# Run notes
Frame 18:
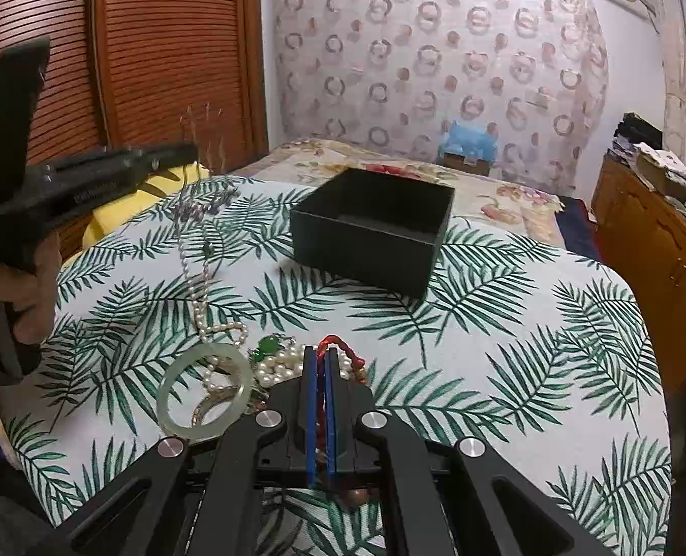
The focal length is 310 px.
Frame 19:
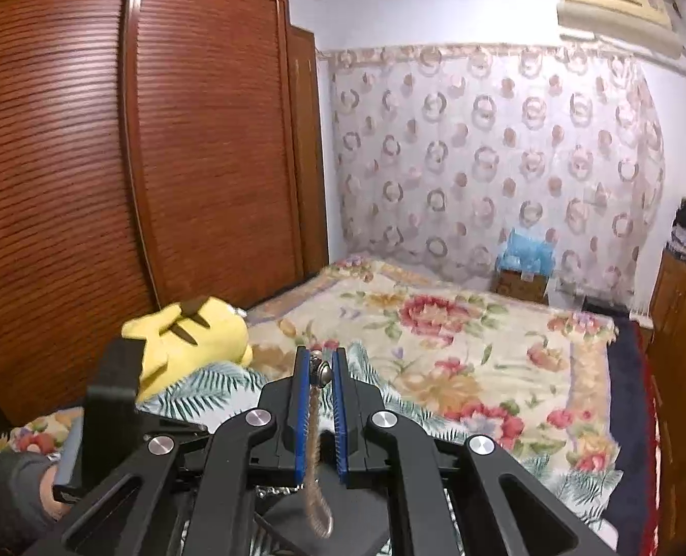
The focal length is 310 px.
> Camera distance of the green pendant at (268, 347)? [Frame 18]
8 in
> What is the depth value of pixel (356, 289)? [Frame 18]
11 in
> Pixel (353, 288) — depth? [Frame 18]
11 in
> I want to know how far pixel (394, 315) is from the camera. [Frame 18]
10 in
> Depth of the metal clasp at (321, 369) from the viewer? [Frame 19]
4 in
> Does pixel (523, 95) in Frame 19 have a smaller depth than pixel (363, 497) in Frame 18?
no
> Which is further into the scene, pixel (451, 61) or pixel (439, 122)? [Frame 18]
pixel (439, 122)
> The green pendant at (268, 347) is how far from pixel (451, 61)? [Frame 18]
83 in
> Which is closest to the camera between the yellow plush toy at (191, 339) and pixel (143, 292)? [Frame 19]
the yellow plush toy at (191, 339)
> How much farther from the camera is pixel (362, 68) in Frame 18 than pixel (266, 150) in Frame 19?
24 in
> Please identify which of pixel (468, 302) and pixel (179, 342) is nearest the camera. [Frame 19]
pixel (179, 342)
